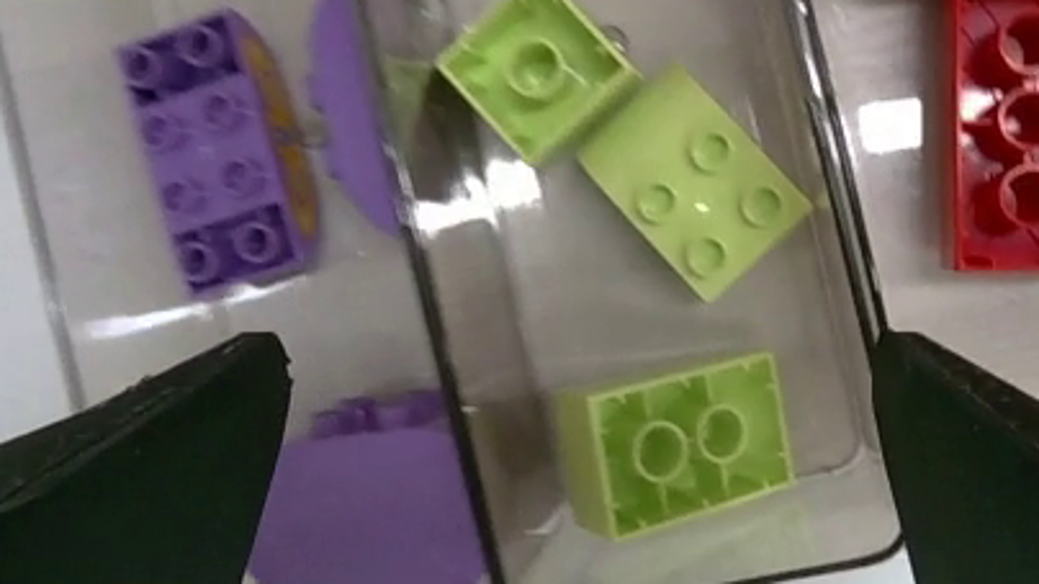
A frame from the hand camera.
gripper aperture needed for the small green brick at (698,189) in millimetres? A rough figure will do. 31
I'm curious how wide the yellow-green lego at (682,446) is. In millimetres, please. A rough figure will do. 31
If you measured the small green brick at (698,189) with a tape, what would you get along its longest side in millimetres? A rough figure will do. 44
